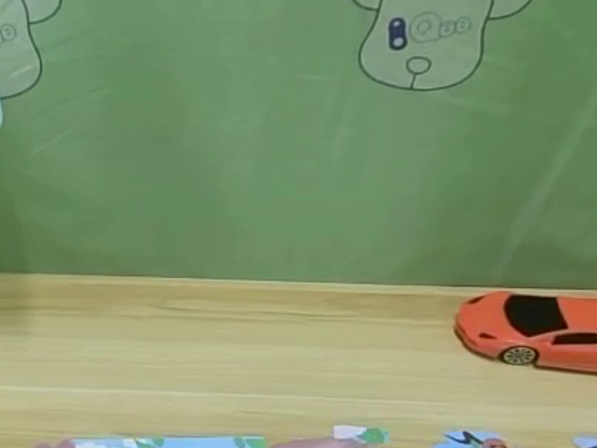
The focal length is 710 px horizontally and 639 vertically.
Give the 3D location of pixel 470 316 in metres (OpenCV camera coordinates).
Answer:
(0.142, 0.090, 0.670)

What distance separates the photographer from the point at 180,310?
2.066 ft

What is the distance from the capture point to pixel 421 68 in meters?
0.57

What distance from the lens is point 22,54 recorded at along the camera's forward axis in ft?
1.61

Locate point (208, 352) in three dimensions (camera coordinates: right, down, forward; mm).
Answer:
(-73, 119, 593)

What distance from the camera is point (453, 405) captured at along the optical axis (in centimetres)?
60.8

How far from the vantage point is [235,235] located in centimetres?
67.0

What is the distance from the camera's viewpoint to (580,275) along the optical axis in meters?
0.77

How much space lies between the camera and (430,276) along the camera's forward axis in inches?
29.35

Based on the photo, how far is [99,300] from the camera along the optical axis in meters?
0.62

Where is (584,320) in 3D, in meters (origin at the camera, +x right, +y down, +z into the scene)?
(0.226, 0.090, 0.661)

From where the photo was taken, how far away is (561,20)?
1.870ft
